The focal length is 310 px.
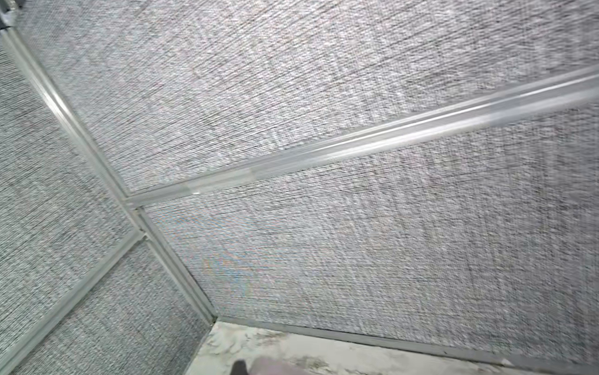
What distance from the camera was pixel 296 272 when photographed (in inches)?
30.49

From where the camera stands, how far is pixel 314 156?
56.8cm

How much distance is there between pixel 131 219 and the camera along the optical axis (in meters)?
0.863

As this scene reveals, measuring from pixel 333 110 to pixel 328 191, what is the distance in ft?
0.505

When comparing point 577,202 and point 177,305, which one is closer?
point 577,202

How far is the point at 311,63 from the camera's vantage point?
48.2 centimetres

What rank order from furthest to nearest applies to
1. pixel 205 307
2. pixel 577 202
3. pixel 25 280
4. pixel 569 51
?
1. pixel 205 307
2. pixel 25 280
3. pixel 577 202
4. pixel 569 51

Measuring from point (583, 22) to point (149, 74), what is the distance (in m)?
0.632

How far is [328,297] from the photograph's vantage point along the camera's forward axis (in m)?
0.778

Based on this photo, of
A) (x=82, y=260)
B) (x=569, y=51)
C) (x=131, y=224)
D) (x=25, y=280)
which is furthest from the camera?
(x=131, y=224)

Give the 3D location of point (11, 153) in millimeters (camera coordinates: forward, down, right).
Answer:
(648, -75, -680)

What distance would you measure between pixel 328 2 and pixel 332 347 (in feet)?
2.249

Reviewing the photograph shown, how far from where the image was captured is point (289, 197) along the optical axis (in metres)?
0.647

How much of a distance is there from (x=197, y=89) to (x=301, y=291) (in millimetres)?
521

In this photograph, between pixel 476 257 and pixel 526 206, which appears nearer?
pixel 526 206

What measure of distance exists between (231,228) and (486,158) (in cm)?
53.8

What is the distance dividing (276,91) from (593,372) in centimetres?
67.7

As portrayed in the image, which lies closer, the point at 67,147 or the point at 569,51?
the point at 569,51

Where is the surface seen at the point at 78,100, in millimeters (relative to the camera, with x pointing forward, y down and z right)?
(720, -204, -557)

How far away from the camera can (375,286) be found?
27.47 inches

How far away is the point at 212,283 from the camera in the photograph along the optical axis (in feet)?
3.154

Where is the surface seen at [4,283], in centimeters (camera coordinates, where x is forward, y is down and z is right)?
(59.9, 20.0, -65.8)

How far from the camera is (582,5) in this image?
14.43 inches
